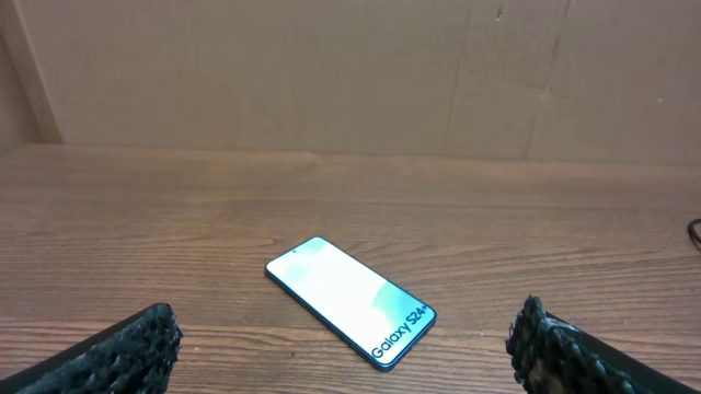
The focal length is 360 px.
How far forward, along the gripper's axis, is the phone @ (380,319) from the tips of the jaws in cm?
15.1 centimetres
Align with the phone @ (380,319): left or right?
right
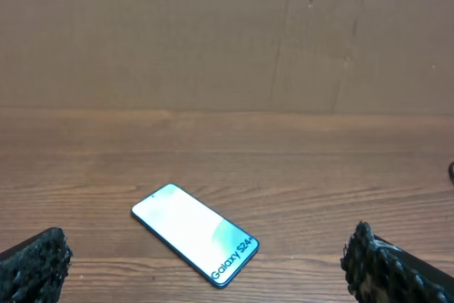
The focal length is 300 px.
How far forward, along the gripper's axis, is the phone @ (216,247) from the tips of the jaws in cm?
17.6 centimetres
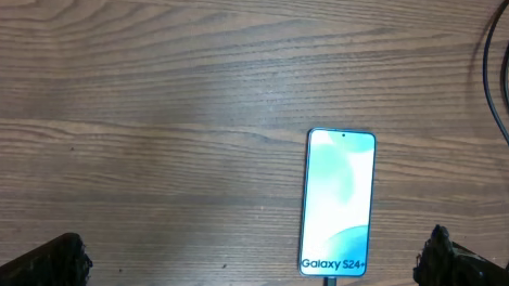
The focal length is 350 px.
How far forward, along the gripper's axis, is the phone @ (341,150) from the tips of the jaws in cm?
25.9 centimetres
